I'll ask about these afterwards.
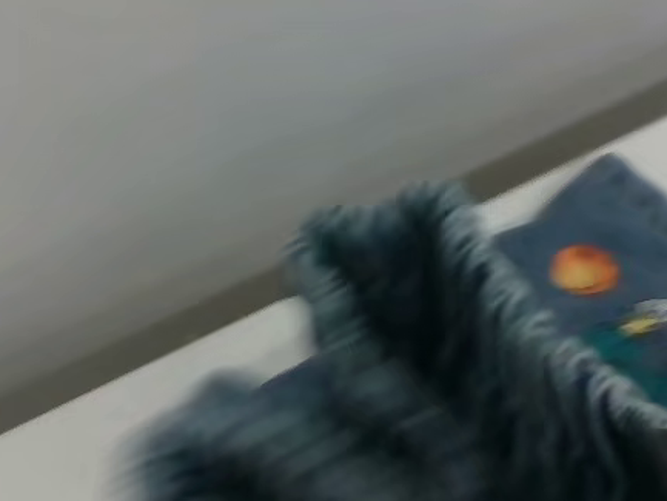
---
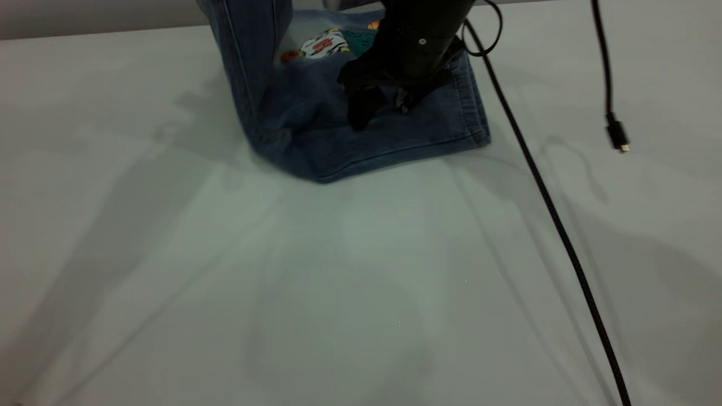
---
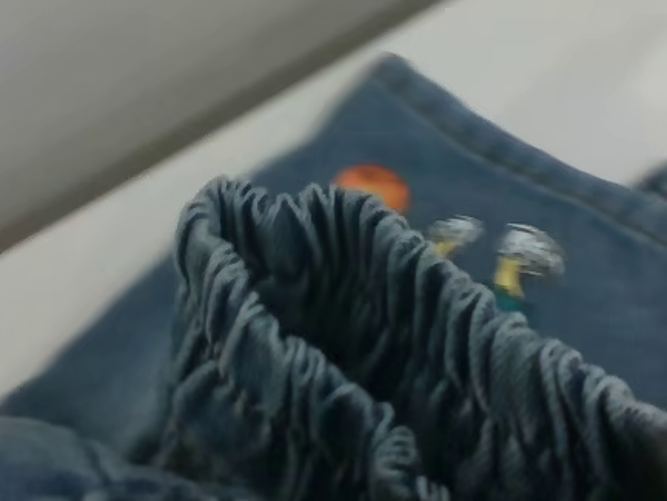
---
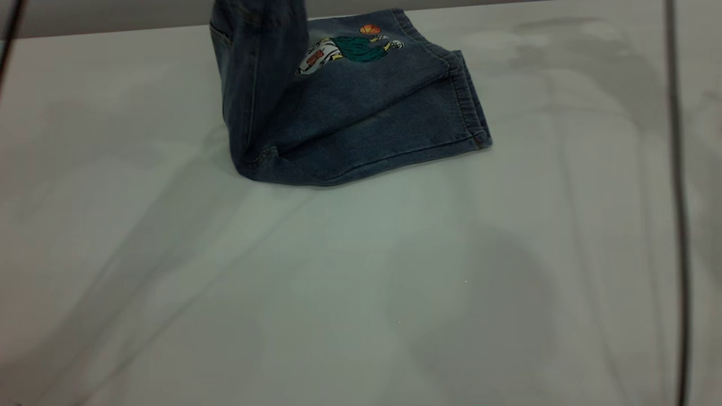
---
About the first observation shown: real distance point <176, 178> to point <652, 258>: 22.9 centimetres.
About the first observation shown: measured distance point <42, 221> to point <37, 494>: 11.9 centimetres.
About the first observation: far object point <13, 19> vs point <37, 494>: Point <37, 494>.
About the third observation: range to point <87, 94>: 43.2 centimetres.
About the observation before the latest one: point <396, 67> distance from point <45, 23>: 15.2 centimetres.
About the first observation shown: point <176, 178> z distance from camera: 44.5 centimetres.
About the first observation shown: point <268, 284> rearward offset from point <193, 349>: 8.5 centimetres.
